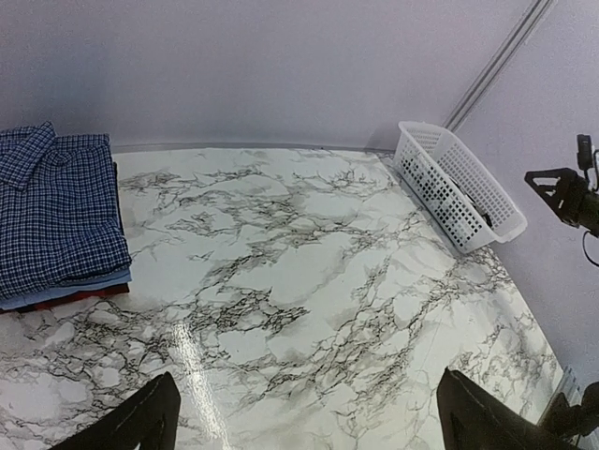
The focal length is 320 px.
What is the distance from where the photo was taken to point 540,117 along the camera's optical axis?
0.59 m

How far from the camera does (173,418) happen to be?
0.09 meters

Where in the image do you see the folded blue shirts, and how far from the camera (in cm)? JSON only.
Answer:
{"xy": [55, 216], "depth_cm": 25.5}

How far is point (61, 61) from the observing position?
29.9cm

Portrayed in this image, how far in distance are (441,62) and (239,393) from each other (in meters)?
0.73

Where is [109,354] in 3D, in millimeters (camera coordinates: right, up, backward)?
(-206, -130, -272)

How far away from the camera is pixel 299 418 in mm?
310

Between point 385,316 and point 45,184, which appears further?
point 385,316

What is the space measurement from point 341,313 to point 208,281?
182 mm

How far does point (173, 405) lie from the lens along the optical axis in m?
0.09

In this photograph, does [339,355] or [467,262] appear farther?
[467,262]

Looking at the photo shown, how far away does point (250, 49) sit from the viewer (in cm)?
42.8

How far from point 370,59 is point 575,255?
2.114ft

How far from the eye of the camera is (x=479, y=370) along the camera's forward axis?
1.462 ft

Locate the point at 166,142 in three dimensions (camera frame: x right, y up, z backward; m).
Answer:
(-0.238, 0.151, -0.491)

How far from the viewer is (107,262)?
25.6 cm

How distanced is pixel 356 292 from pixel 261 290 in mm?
142

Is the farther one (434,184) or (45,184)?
(434,184)
